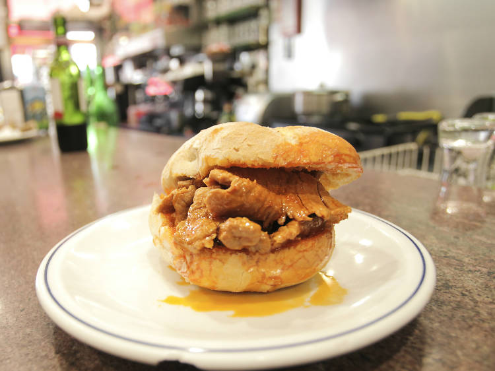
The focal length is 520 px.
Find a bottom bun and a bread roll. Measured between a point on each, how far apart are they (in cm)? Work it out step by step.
Bottom bun: at (241, 261), depth ~ 28.6 cm
Bread roll: at (254, 156), depth ~ 29.2 cm
Gap in the image plane ~ 5.8 cm
Depth gap = 29.2 - 28.6 = 0.6 cm
Total distance = sqrt(gap in the image plane**2 + depth gap**2) = sqrt(5.8**2 + 0.6**2) = 5.8 cm
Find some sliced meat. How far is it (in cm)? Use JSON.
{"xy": [251, 208], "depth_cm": 29.6}
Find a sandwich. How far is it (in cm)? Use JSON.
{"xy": [252, 205], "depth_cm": 29.4}
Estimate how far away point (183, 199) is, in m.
0.32
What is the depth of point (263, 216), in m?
0.30
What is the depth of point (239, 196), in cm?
29.0
